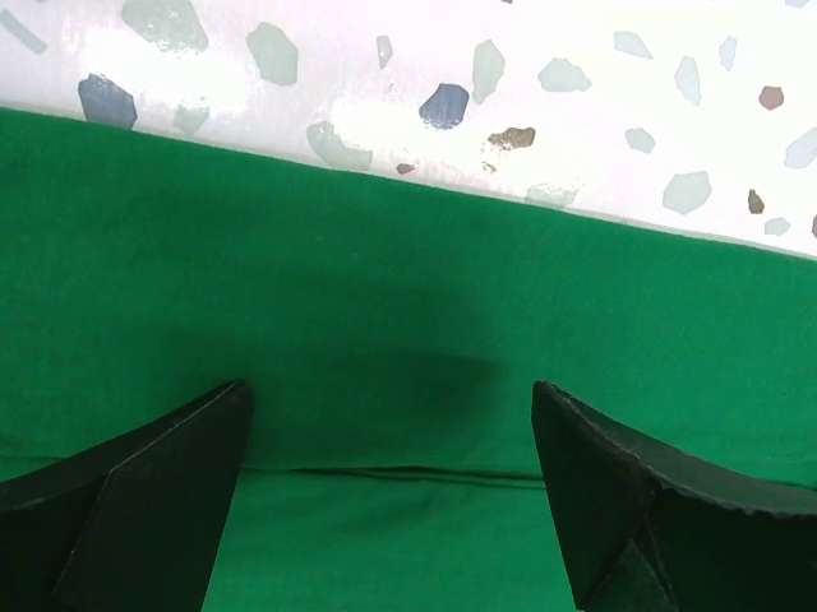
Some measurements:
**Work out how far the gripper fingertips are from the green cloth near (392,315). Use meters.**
0.023 meters.

